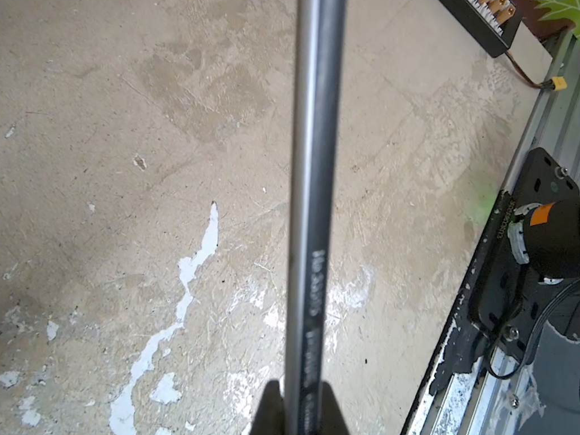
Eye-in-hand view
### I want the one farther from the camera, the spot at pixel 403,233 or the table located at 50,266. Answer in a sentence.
Comparing the table located at 50,266 and the spot at pixel 403,233, the more distant object is the spot at pixel 403,233.

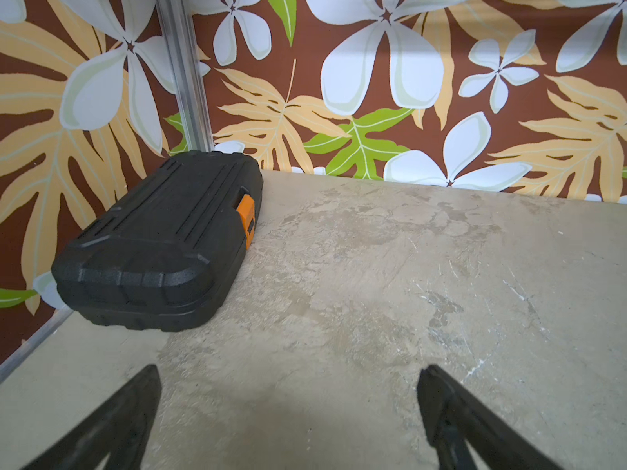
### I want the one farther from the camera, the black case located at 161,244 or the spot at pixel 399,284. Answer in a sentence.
Comparing the spot at pixel 399,284 and the black case located at 161,244, the more distant object is the spot at pixel 399,284.

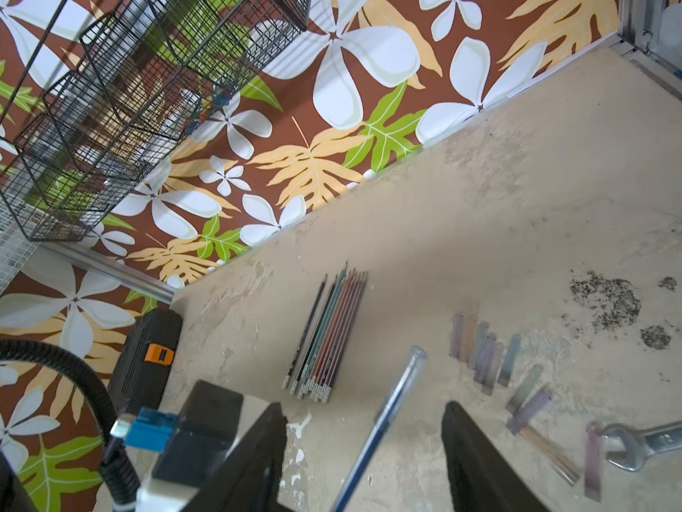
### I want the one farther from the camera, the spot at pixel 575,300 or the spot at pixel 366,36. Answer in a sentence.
Comparing the spot at pixel 366,36 and the spot at pixel 575,300, the more distant object is the spot at pixel 366,36.

